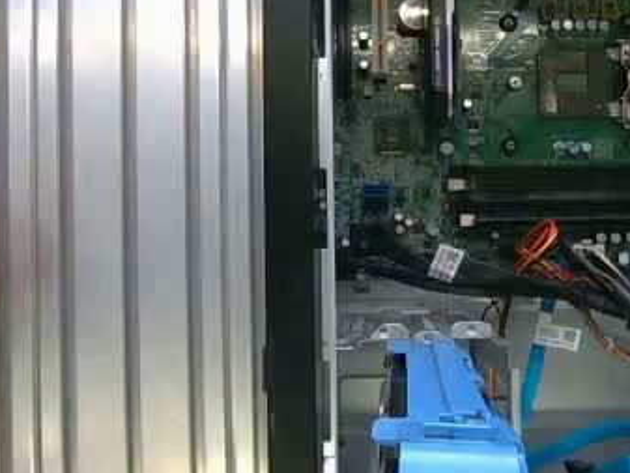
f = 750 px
the depth at the spot at [346, 73] in cm? Number only.
44.2
the depth at the spot at [363, 49] in cm? Number only.
44.0
the depth at the spot at [608, 432] in cm? Number only.
33.1
the depth at the spot at [180, 12] in cm? Number only.
47.3
